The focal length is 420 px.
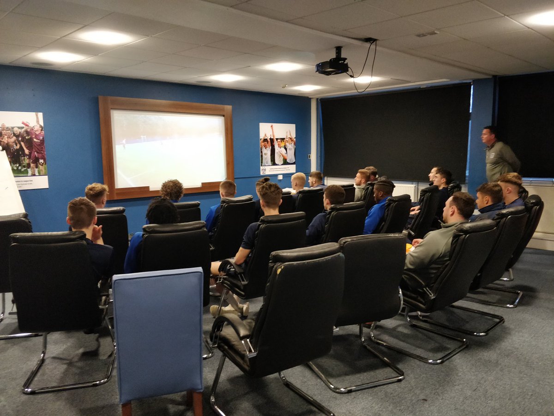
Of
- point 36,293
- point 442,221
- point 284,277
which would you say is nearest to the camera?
point 284,277

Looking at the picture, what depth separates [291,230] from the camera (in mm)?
2990

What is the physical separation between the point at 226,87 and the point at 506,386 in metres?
6.70

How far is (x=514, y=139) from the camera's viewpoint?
22.8ft

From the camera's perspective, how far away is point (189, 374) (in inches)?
81.4

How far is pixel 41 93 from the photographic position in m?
5.89

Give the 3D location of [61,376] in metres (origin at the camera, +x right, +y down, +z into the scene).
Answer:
(-1.39, 1.09, 2.70)

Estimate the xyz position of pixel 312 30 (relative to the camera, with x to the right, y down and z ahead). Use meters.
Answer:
(0.36, -1.76, 4.16)

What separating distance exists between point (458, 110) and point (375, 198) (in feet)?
13.8

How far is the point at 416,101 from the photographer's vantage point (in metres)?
8.06

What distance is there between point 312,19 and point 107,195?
4.30m

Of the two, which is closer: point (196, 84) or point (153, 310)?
point (153, 310)

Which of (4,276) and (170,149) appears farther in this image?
(170,149)

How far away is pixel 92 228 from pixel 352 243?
5.84 ft

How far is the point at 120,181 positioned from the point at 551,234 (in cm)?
681

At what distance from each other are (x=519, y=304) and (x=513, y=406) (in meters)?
1.93

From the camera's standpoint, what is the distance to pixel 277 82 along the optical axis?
7.42 metres

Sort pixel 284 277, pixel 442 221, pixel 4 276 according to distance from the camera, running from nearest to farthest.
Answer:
pixel 284 277 → pixel 4 276 → pixel 442 221

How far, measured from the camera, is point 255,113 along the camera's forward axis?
8.52 m

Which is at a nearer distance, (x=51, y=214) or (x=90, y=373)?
(x=90, y=373)

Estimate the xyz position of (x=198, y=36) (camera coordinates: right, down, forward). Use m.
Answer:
(-0.80, -1.75, 4.28)

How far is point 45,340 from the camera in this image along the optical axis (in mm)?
2812

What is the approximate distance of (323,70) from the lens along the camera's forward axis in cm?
495
